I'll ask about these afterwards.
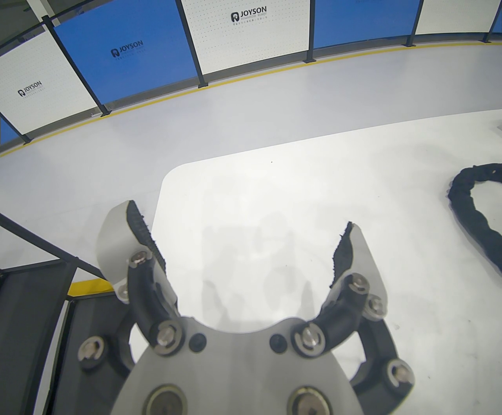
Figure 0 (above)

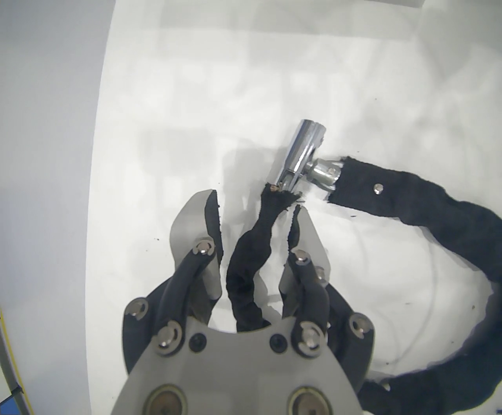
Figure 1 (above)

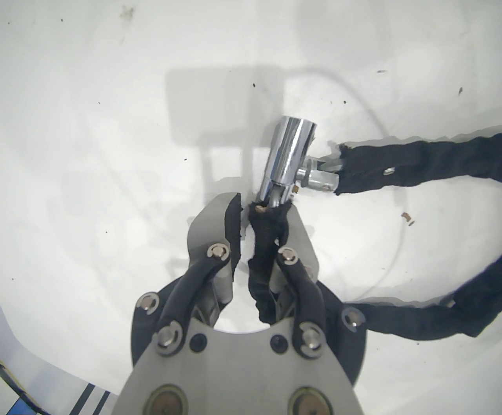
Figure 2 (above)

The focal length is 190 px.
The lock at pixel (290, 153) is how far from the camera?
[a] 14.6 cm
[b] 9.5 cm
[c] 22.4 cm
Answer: [b]
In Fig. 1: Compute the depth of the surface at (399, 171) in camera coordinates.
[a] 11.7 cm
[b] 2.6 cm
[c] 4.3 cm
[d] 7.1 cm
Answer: [a]
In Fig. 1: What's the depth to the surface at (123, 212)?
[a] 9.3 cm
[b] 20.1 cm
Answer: [b]
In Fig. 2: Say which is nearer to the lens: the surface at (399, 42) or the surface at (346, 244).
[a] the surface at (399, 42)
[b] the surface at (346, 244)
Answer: [a]
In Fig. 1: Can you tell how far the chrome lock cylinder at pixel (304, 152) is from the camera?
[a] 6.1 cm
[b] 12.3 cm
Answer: [b]
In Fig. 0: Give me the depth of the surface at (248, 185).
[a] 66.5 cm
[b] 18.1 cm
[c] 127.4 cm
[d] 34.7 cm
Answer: [d]
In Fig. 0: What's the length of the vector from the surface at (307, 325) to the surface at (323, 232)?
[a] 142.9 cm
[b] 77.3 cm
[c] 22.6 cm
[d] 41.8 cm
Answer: [c]
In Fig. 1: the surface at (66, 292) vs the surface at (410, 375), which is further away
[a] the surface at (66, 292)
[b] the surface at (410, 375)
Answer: [a]
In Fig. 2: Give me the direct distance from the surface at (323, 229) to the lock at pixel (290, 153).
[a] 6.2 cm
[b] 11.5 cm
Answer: [a]
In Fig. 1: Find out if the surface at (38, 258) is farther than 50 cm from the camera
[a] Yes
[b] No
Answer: [b]
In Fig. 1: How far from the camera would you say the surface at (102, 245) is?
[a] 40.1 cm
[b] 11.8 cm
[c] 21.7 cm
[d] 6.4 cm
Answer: [c]
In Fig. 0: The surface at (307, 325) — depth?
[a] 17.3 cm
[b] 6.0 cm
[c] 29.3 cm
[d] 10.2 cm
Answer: [b]
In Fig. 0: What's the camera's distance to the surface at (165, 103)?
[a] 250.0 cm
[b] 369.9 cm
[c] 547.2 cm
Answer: [a]
